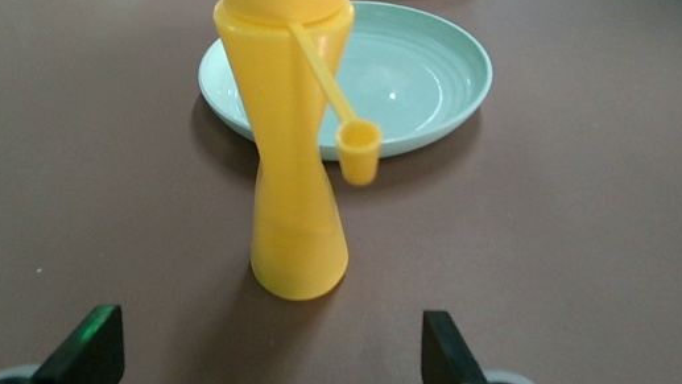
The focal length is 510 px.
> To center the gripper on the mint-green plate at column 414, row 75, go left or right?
right
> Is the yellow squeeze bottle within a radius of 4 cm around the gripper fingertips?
no
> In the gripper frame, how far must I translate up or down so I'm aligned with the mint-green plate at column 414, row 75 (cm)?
up: 7.8
